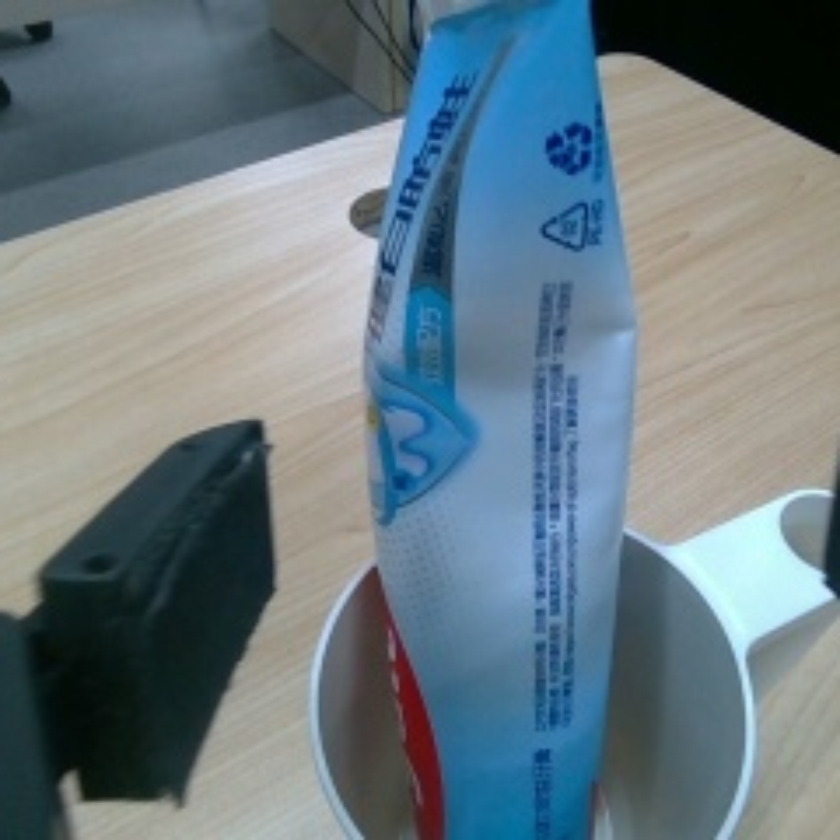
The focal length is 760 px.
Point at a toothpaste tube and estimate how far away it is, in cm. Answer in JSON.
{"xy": [509, 435], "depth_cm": 11.6}
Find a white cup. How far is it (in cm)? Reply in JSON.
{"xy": [708, 698], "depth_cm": 14.2}
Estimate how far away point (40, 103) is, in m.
1.732
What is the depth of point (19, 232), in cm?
140.3
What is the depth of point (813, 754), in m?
0.219
